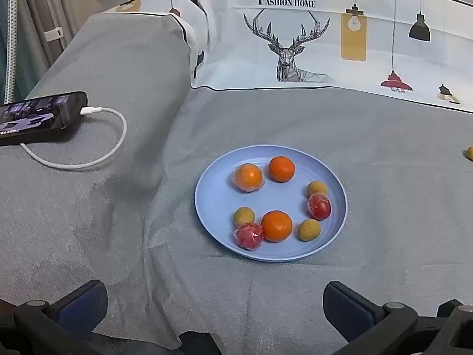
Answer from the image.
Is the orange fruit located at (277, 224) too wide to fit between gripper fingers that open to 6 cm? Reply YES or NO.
NO
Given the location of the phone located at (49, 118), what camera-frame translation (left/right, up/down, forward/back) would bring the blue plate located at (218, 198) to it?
left: 17.7 cm; up: 8.3 cm; back: 13.4 cm
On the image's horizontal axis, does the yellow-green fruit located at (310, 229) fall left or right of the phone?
right
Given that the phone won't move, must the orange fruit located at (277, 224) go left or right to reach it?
left
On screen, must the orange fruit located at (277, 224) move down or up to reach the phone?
up
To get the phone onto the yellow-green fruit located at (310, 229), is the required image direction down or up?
down
